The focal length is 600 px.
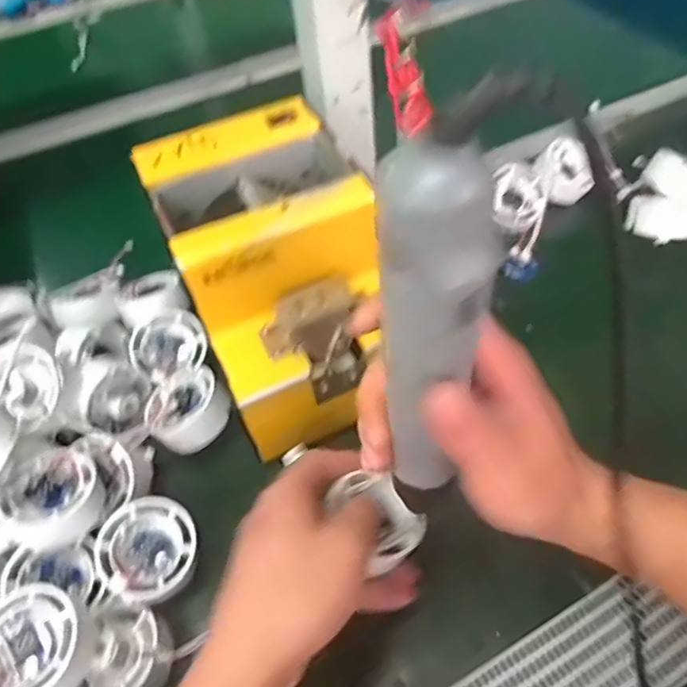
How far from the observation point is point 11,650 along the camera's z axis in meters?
0.30

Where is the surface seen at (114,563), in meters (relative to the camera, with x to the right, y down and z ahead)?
(-0.129, 0.124, 0.344)

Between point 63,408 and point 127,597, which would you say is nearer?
point 127,597

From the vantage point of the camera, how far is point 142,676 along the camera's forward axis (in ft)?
1.06

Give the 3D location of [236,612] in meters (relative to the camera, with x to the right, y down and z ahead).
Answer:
(-0.048, 0.121, 0.273)

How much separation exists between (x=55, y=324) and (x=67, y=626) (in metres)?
0.25

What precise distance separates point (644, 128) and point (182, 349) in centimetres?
49.6

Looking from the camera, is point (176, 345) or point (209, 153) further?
point (176, 345)

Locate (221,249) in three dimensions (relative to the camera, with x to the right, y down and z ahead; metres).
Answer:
(-0.069, -0.053, 0.346)

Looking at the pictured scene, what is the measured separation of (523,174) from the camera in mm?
529

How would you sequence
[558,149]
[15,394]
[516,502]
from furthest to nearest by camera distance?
[558,149] → [15,394] → [516,502]

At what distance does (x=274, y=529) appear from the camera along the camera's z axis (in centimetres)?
29.2

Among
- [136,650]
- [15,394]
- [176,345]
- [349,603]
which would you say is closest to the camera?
[349,603]

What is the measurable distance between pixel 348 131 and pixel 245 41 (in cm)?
72.0

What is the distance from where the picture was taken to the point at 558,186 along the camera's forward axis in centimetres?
53.2

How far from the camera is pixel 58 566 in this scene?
0.35 meters

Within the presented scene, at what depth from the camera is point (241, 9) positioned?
1034mm

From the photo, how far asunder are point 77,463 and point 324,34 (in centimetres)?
32.8

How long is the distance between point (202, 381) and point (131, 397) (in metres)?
0.05

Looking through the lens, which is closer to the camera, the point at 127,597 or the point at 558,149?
the point at 127,597

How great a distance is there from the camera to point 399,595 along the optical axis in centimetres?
32.7

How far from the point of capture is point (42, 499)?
0.36m

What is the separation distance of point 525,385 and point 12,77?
129.7cm
